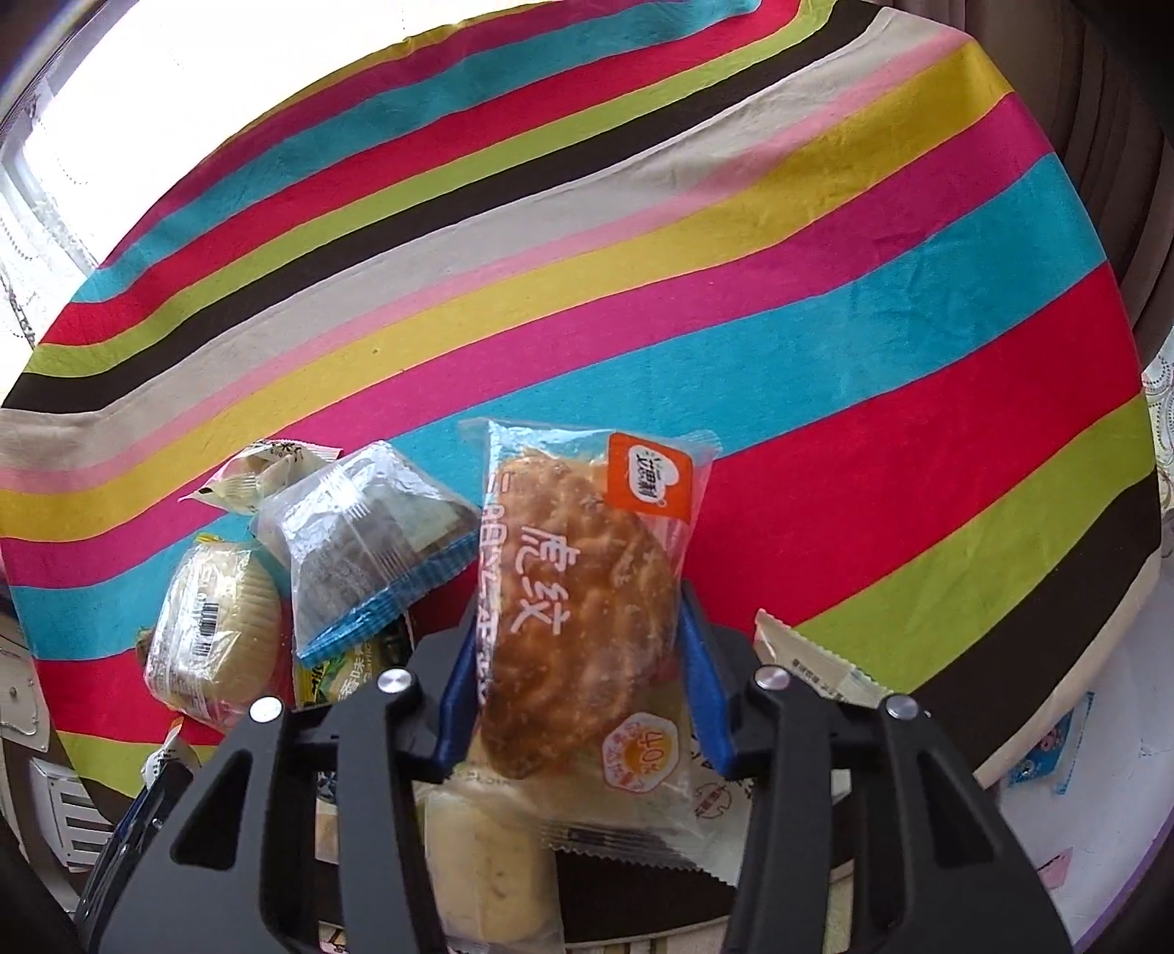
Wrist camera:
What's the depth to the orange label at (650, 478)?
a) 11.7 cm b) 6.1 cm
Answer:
a)
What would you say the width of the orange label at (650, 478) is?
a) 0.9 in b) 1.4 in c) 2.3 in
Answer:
a)
